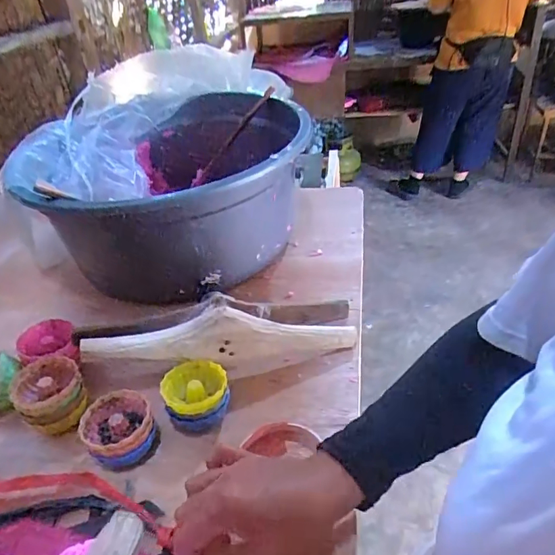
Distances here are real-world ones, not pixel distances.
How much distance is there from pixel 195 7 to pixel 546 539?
2785mm

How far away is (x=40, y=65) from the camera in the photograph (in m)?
1.264

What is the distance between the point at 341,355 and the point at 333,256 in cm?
20.7

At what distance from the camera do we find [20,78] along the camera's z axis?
1172 mm

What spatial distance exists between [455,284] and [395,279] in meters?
0.251

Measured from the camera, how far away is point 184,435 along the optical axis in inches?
17.90

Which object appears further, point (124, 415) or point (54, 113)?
point (54, 113)

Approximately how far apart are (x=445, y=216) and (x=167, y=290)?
2.001m

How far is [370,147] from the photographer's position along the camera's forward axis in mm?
2687

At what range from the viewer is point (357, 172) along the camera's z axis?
2.759 m

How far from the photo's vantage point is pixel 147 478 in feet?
1.371

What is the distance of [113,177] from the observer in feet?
2.254

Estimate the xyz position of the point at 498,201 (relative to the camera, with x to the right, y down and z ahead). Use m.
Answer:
(1.170, -0.404, 2.486)

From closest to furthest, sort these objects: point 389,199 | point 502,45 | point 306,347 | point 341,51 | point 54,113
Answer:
point 306,347 < point 54,113 < point 502,45 < point 341,51 < point 389,199

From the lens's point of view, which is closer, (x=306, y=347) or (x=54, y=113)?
(x=306, y=347)

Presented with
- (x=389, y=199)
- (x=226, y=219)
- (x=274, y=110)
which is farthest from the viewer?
(x=389, y=199)

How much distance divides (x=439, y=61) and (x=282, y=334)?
1.950 metres

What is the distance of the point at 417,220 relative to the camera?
91.96 inches

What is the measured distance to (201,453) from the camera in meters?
0.444

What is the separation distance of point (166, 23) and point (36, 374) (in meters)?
2.260

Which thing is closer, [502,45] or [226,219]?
[226,219]

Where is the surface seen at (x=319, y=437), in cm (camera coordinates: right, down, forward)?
(3.9, 14.9, 43.8)

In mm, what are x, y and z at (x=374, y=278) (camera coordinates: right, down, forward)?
(431, 3, 2075)
